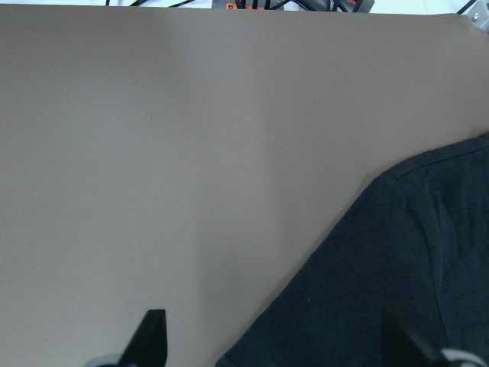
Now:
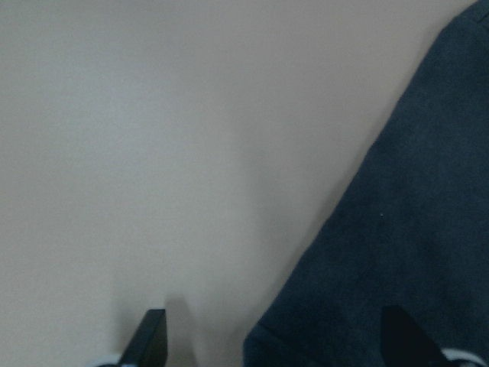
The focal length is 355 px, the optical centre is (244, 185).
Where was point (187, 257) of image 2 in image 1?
[202, 317]
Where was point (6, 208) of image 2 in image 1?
[91, 265]
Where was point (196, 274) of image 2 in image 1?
[206, 330]
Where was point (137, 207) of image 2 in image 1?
[174, 277]
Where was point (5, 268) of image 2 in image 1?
[88, 307]
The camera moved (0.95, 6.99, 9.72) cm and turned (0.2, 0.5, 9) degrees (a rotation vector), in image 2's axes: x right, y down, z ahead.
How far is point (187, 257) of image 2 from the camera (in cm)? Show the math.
Match in image 1: (202, 317)
Lens distortion: small
Without the rotation = (202, 317) rotated by (-0.2, -0.5, -9) degrees = (220, 324)
Disparity in y = 324 - 257 = 67 px
Pixels from centre = 324 - 185 = 139 px
Depth = (focal length * move down - pixels from centre * move ahead) / disparity = (355 * 6.99 - 139 * 9.72) / 67 = (2481.45 - 1351.08) / 67 = 1130.37 / 67 = 16.9 cm
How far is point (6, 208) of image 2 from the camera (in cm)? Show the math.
Match in image 1: (91, 265)
Lens distortion: small
Without the rotation = (91, 265) rotated by (-0.2, -0.5, -9) degrees = (102, 290)
Disparity in x = 102 - 6 = 96 px
Pixels from centre = 102 - 244 = -142 px
Depth = (focal length * move right - pixels from centre * move ahead) / disparity = (355 * 0.95 - (-142) * 9.72) / 96 = (337.25 - (-1380.24)) / 96 = 1717.49 / 96 = 17.9 cm
